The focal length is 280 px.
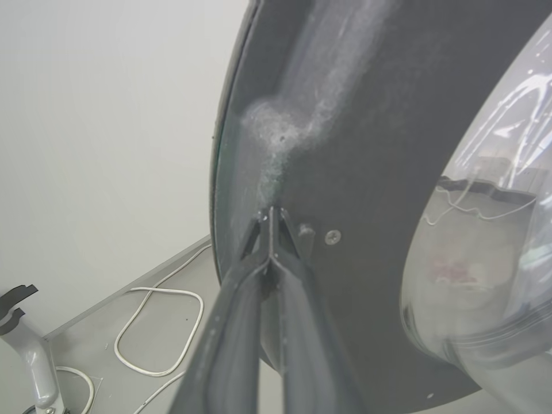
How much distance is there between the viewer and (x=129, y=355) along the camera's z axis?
0.74 m

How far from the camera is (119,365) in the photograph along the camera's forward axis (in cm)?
72.2

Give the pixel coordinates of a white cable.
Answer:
[157,328]

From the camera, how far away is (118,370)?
2.344ft

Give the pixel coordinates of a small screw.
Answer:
(333,237)

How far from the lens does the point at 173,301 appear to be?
87.1cm

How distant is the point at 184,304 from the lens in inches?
33.62
